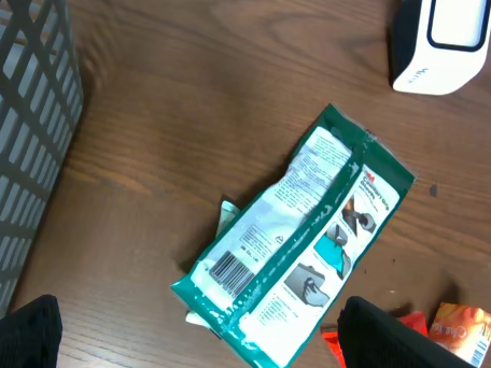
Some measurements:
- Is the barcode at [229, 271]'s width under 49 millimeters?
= yes
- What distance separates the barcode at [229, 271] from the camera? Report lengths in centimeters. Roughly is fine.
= 34
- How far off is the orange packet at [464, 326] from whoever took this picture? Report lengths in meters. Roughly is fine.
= 0.35
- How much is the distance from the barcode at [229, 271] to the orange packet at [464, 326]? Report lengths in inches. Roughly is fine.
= 10
